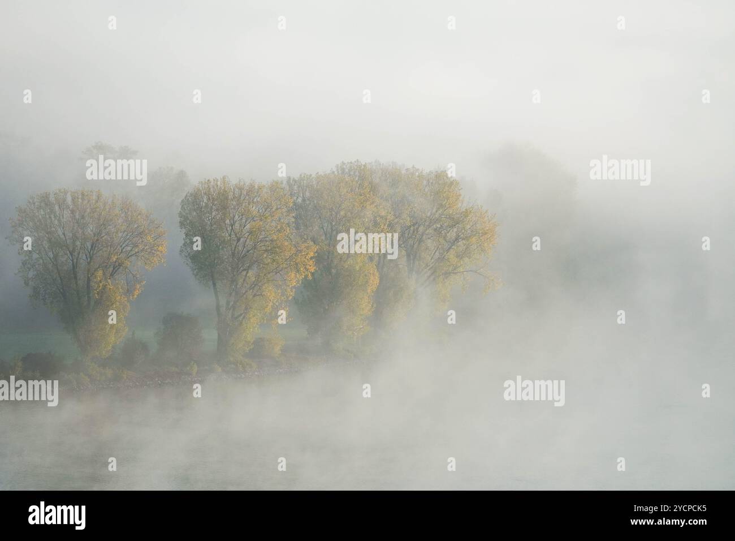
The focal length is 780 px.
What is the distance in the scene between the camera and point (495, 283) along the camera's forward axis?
60.8m

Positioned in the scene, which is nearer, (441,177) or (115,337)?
(115,337)

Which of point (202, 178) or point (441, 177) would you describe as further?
point (202, 178)

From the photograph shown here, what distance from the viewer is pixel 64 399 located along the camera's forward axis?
39.6 meters

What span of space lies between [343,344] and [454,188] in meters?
15.0

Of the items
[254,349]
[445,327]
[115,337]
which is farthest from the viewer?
[445,327]

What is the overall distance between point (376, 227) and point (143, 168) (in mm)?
26135

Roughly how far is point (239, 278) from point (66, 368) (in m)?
11.7

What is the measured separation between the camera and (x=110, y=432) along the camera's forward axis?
34656 mm

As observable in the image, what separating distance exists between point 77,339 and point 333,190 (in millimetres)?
20580

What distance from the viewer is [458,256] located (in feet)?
197

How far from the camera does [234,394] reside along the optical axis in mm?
43656

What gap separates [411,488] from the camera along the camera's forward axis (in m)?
29.7

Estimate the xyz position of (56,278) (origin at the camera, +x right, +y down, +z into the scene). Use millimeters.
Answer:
(-17046, 449, 42781)

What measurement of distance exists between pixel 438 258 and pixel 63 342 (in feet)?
90.5

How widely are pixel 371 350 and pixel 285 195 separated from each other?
13558 millimetres

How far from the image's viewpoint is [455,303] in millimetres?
72500

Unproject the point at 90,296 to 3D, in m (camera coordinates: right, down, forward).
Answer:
(-15.39, 1.46, 43.34)

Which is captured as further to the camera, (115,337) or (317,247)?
(317,247)

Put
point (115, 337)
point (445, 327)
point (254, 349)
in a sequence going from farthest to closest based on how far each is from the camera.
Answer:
point (445, 327) > point (254, 349) > point (115, 337)

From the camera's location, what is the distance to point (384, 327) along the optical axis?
57594mm

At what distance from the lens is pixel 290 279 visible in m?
48.9

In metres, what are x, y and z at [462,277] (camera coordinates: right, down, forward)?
(7.42, 0.51, 61.19)
